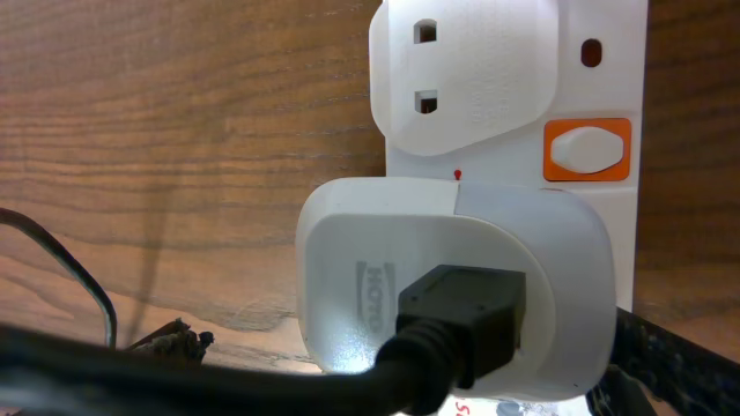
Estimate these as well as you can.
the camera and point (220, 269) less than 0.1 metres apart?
no
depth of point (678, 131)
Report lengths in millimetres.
104 millimetres
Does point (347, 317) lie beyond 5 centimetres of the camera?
yes
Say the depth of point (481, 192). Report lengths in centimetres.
7.5 centimetres
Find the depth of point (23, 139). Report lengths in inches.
8.4 inches
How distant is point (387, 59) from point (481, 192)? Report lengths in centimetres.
4.8 centimetres
